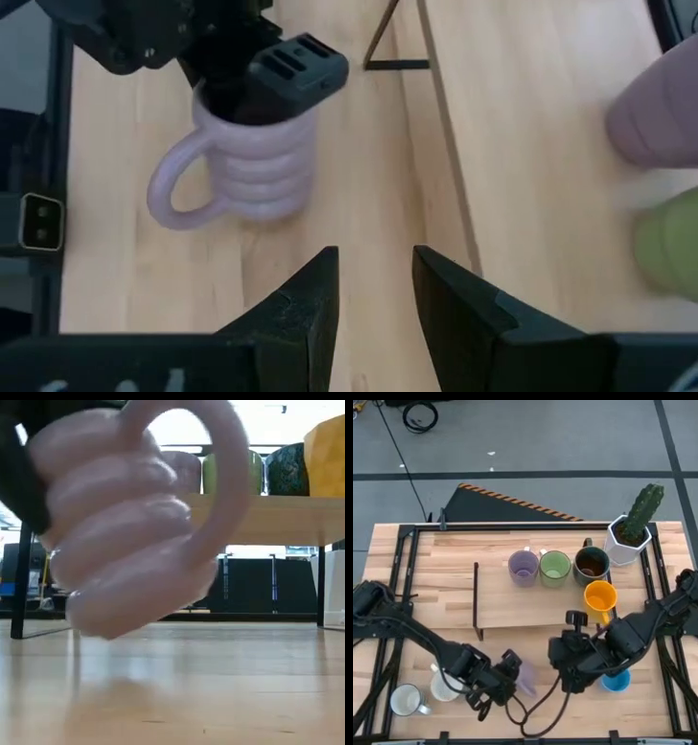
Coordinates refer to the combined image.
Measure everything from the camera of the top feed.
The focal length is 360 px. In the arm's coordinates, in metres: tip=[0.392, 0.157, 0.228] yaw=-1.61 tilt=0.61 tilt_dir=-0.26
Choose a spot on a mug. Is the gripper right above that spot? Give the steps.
Mug: pixel (257, 163)
Going straight down, the gripper lands at: (318, 276)
Error right in the picture ≈ -0.051 m
Error up in the picture ≈ 0.070 m
Picture right, in the arm's axes = (cos(yaw), sin(yaw)) = (cos(-1.61), sin(-1.61)) = (-0.039, -0.999)
Picture up, in the arm's axes = (-sin(yaw), cos(yaw)) = (0.999, -0.039)
Move = error right × picture right + error up × picture up = -0.051 × (-0.039, -0.999) + 0.070 × (0.999, -0.039) = (0.072, 0.048) m
Target = tip + move = (0.392, 0.157) + (0.072, 0.048) = (0.464, 0.205) m
Distance to move = √(0.072² + 0.048²) = 0.087 m
Lined up (within 0.02 m)? 0.087 ≥ 0.02, so no
